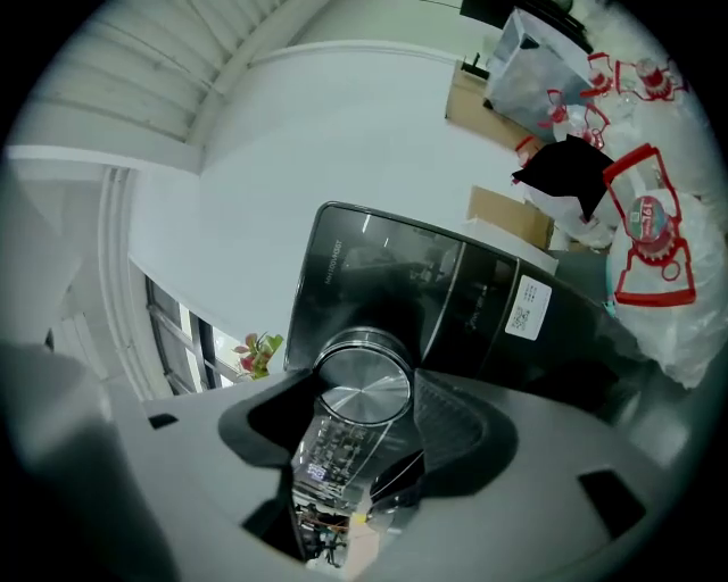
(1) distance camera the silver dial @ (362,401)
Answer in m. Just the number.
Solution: 0.095
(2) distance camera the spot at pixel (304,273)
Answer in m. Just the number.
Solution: 0.113
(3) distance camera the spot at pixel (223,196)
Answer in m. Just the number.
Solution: 0.913
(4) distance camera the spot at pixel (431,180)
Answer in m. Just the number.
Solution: 0.736
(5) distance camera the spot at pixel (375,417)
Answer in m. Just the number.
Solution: 0.095
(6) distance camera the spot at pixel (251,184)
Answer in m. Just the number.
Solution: 0.873
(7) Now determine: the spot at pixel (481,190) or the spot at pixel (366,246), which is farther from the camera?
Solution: spot at pixel (481,190)
